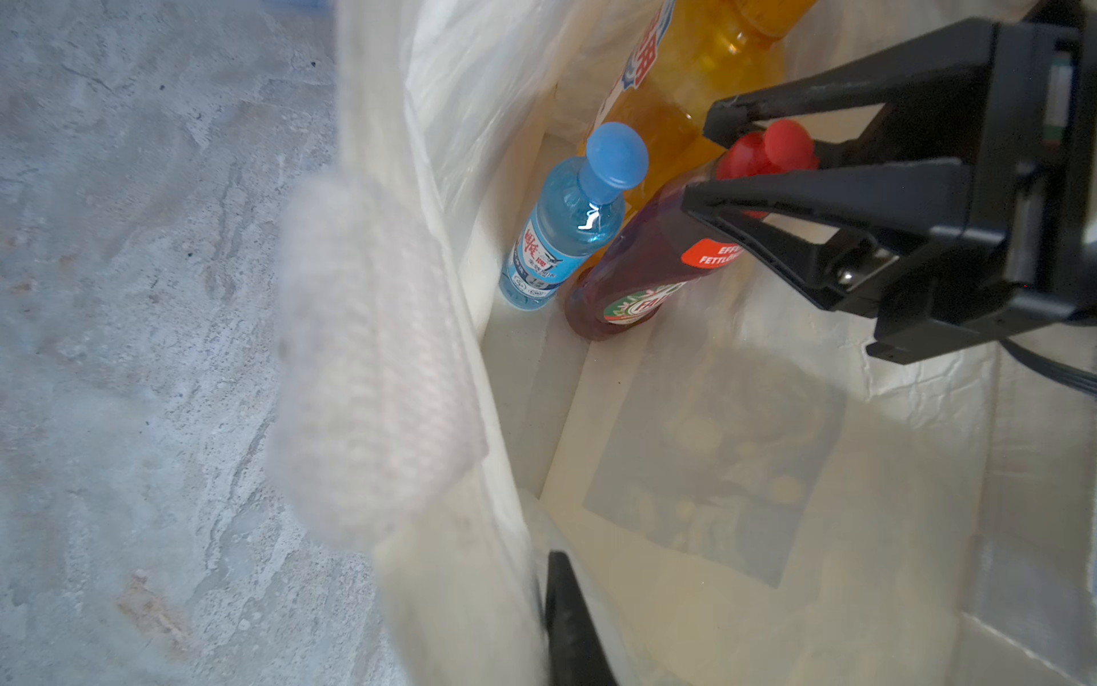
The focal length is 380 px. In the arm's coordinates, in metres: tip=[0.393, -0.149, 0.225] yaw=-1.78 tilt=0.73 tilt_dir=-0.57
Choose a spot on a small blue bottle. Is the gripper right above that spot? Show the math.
Small blue bottle: pixel (576, 215)
Spot straight below the gripper: (459, 479)
Offset right in the picture ~ 0.043 m
Offset up in the picture ~ 0.136 m
Picture right, in the arm's axes = (cos(yaw), sin(yaw)) = (cos(-1.78), sin(-1.78)) = (-0.208, -0.978)
Picture up, in the arm's axes = (-sin(yaw), cos(yaw)) = (0.978, -0.208)
Move = offset right * picture right + offset up * picture up = 0.043 * (-0.208, -0.978) + 0.136 * (0.978, -0.208) = (0.124, -0.070) m
Target = tip + move = (0.393, -0.149) + (0.124, -0.070) = (0.517, -0.219) m
Distance to move = sqrt(0.124**2 + (-0.070)**2) = 0.142 m
Lined up (within 0.02 m)? 0.142 >= 0.02, so no
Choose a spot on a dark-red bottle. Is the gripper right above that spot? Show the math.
Dark-red bottle: pixel (664, 251)
Spot straight below the gripper: (459, 479)
Offset right in the picture ~ 0.079 m
Offset up in the picture ~ 0.111 m
Picture right, in the arm's axes = (cos(yaw), sin(yaw)) = (cos(-1.78), sin(-1.78)) = (-0.208, -0.978)
Picture up, in the arm's axes = (-sin(yaw), cos(yaw)) = (0.978, -0.208)
Move = offset right * picture right + offset up * picture up = 0.079 * (-0.208, -0.978) + 0.111 * (0.978, -0.208) = (0.092, -0.100) m
Target = tip + move = (0.393, -0.149) + (0.092, -0.100) = (0.485, -0.249) m
Distance to move = sqrt(0.092**2 + (-0.100)**2) = 0.136 m
Lined up (within 0.02 m)? 0.136 >= 0.02, so no
